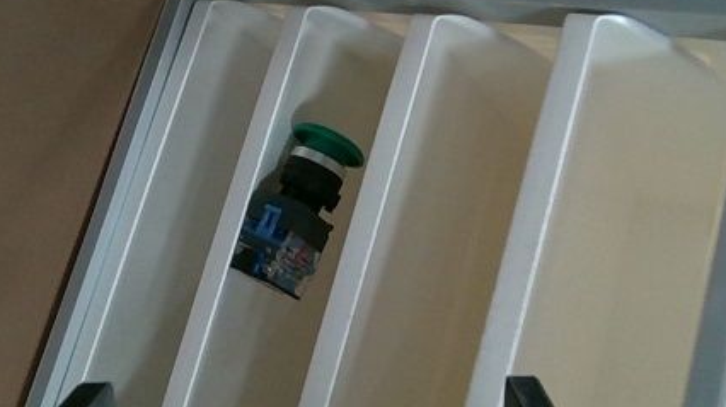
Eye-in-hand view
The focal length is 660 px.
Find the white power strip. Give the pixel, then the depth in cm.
can't see any white power strip
